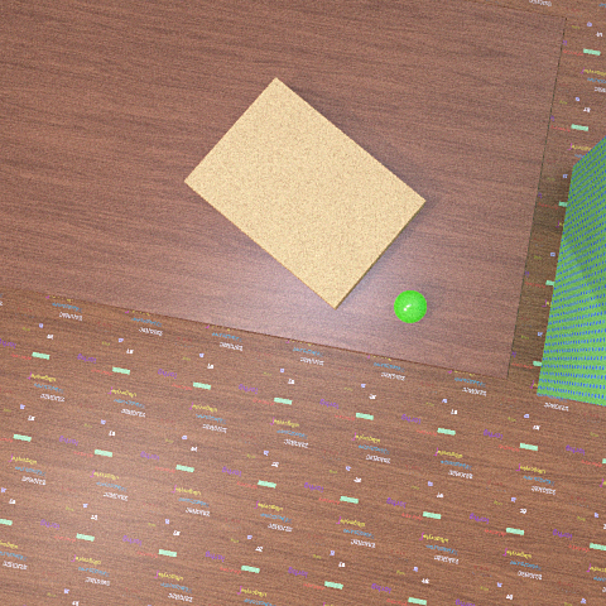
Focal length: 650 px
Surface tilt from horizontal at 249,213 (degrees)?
0 degrees.
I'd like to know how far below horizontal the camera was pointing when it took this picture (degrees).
83 degrees.
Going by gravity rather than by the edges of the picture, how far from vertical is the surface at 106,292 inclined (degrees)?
90 degrees.
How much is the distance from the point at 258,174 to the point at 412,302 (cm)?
25.9 cm.
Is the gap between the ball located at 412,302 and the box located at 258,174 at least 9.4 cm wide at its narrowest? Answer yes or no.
No.
